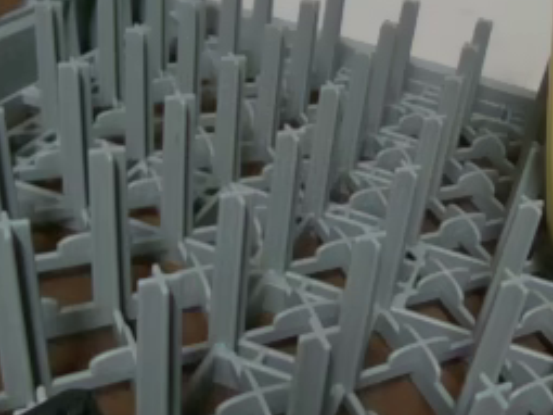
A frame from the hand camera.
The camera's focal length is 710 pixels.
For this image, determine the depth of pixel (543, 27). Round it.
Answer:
55cm
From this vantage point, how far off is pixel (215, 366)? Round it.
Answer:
30cm
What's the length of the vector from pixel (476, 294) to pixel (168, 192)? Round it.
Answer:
16cm
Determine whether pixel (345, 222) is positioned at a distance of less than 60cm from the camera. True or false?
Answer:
true
